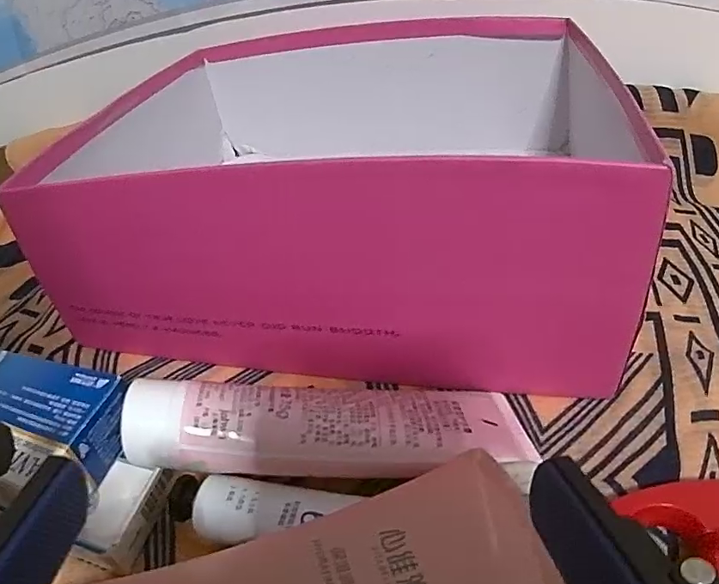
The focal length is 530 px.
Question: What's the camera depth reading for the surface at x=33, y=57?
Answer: Approx. 47.4 centimetres

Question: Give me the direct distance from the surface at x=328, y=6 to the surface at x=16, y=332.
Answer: Approx. 34.1 centimetres

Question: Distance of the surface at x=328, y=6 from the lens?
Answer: Approx. 38.6 centimetres

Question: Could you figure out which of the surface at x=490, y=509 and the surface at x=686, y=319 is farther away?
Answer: The surface at x=686, y=319

